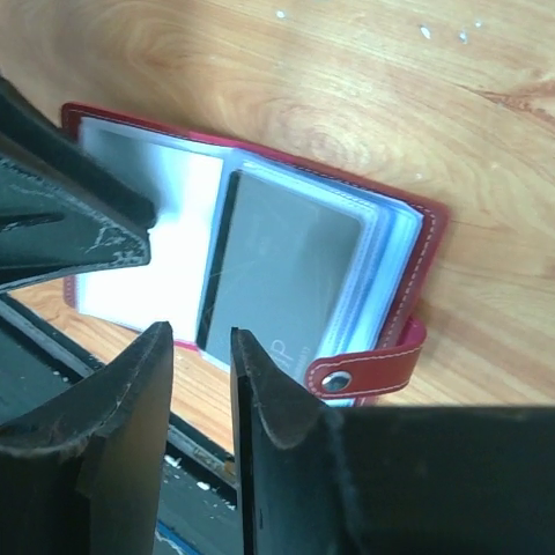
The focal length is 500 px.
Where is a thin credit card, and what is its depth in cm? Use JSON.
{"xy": [287, 237], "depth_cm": 18.5}
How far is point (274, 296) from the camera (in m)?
0.197
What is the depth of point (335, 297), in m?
0.182
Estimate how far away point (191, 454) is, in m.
0.291
